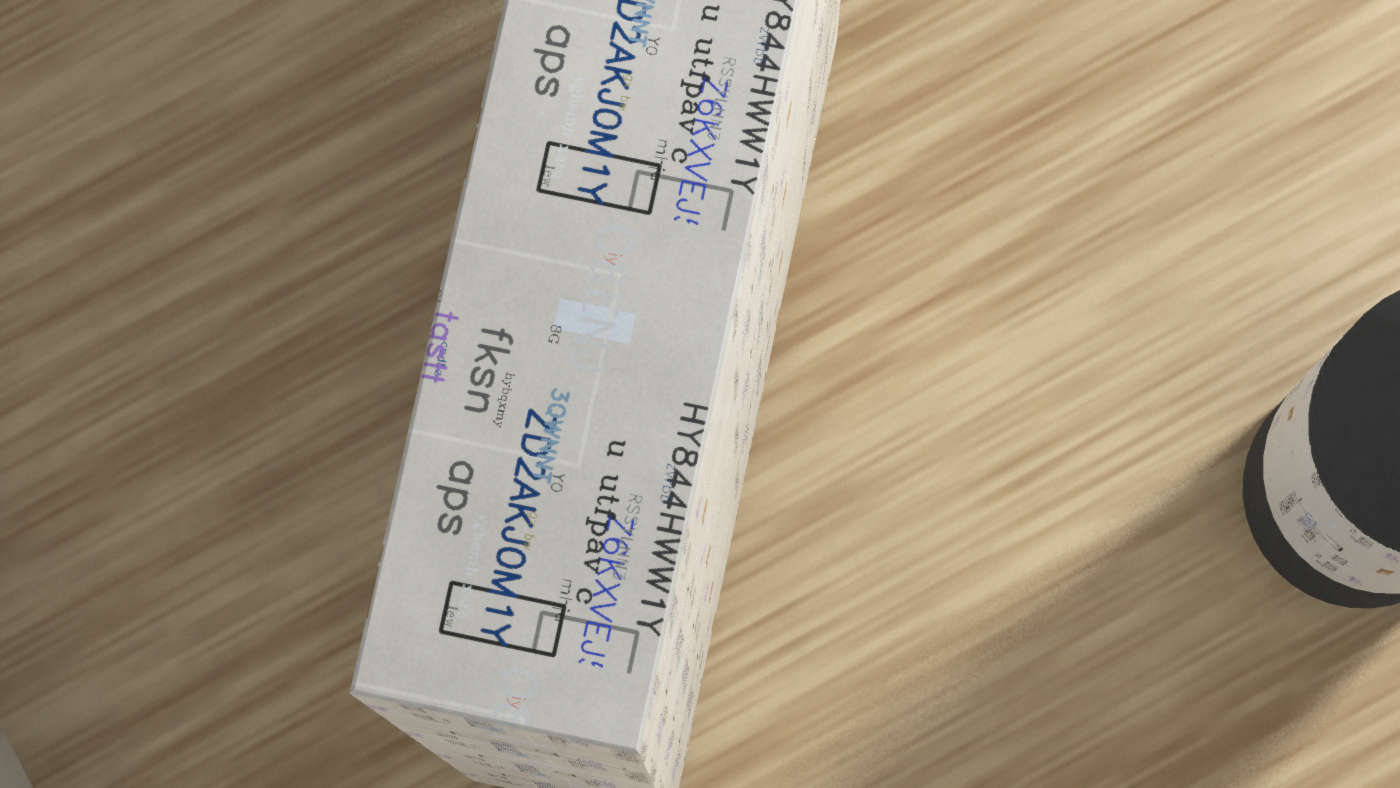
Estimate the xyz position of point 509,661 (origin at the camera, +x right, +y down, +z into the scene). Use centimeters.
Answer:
(-3.3, 4.6, 66.5)

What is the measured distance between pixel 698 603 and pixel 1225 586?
20.8 centimetres

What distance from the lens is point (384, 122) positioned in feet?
3.268

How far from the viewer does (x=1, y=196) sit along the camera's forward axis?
994 mm

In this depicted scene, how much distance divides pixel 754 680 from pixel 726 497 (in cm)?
12.4

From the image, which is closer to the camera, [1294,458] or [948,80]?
[1294,458]

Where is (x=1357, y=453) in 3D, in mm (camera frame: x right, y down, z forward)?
(141, 13, 832)

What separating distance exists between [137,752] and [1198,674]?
0.267m

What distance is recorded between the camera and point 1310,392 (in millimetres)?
870

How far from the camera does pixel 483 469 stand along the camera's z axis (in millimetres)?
670

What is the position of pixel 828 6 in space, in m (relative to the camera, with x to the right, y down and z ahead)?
(0.029, -0.086, 0.863)

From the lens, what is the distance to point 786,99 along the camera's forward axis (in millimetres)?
718

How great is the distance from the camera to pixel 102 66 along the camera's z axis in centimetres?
99.9

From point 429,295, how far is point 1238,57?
0.710 feet

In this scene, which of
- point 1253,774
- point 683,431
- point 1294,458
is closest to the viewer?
point 683,431

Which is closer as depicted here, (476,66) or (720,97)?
(720,97)

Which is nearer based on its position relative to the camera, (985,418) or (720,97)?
(720,97)

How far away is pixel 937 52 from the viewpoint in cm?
99.7

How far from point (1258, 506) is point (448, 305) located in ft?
1.106

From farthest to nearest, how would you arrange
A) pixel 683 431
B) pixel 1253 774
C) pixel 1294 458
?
pixel 1253 774
pixel 1294 458
pixel 683 431

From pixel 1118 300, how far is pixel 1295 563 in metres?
0.085

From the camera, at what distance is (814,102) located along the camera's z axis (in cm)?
91.0

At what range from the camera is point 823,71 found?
93.3 centimetres
